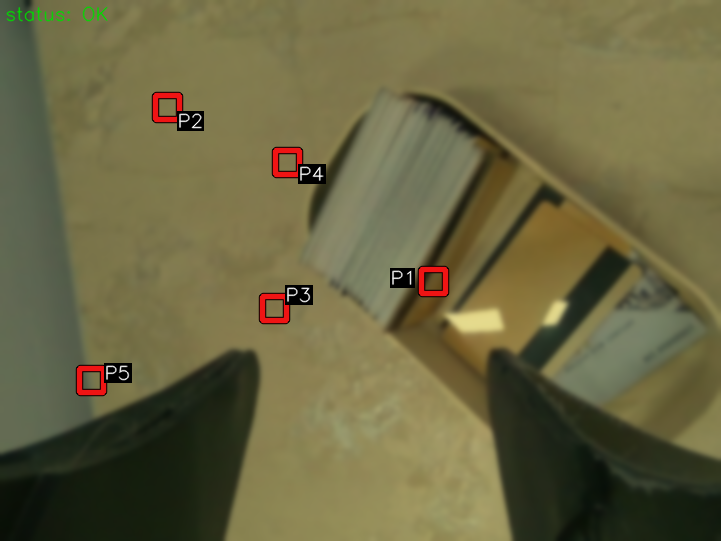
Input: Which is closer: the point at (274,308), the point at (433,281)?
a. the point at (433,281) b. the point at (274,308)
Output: a
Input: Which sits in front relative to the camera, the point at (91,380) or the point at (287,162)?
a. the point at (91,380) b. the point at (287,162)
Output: b
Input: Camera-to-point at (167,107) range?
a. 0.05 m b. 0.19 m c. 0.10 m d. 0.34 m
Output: d
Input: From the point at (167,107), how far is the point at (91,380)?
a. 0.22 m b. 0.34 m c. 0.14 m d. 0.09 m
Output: a
